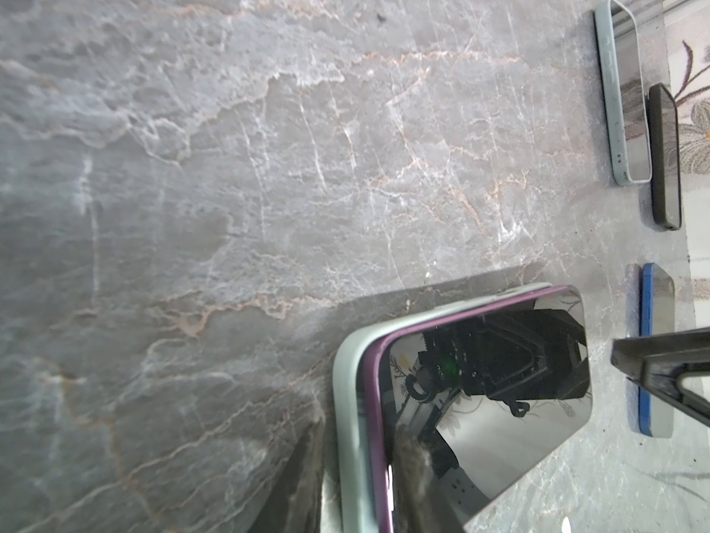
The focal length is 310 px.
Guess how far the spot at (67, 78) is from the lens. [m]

Its depth is about 0.069 m.

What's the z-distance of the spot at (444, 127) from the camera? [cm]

14.5 cm from the camera.

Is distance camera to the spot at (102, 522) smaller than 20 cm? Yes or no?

yes

